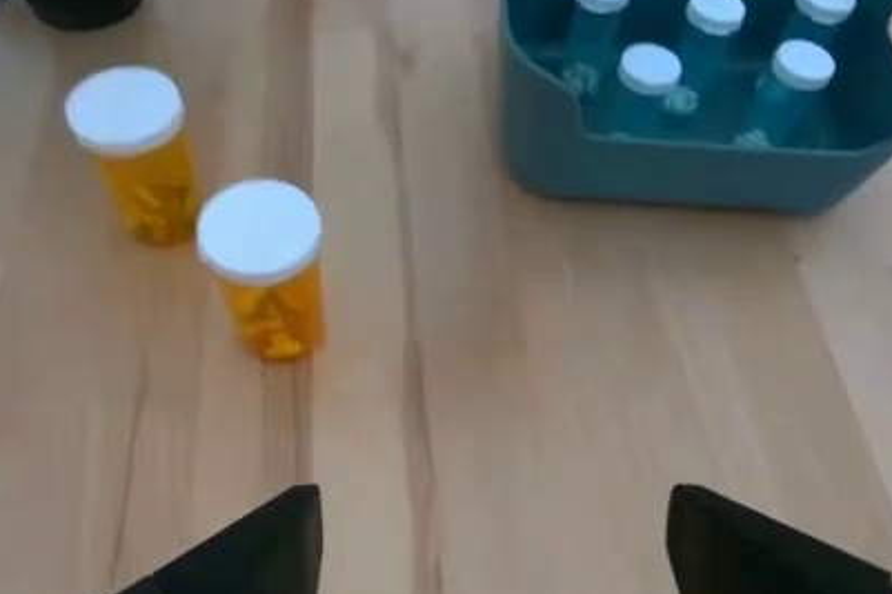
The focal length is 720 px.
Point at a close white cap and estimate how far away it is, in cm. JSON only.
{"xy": [125, 103], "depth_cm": 28.6}
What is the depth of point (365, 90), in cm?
39.4
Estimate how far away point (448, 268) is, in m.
0.337
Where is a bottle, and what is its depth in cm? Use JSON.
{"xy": [804, 63], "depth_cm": 32.3}
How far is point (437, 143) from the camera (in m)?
0.376
